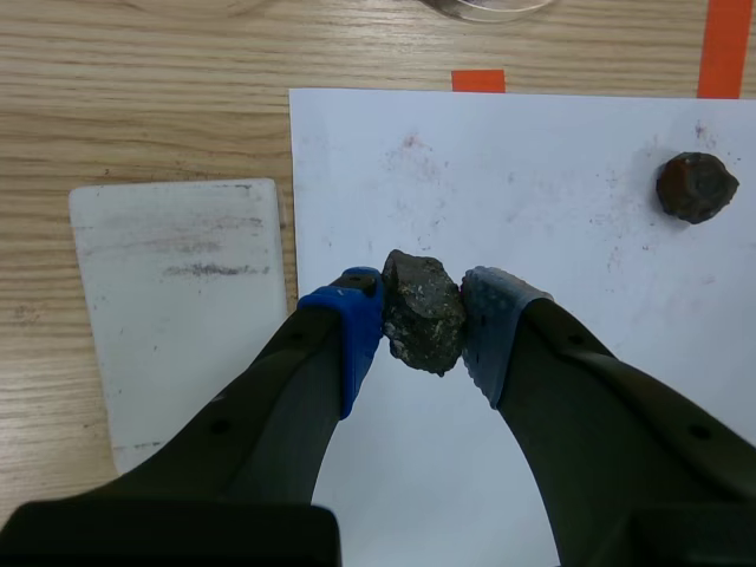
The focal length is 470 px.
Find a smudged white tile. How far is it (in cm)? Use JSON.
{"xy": [178, 307], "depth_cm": 15.7}
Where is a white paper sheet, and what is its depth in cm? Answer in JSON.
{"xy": [567, 177], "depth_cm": 18.1}
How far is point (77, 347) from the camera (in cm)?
16.2
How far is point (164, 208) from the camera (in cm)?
14.8
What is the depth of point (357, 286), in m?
0.127
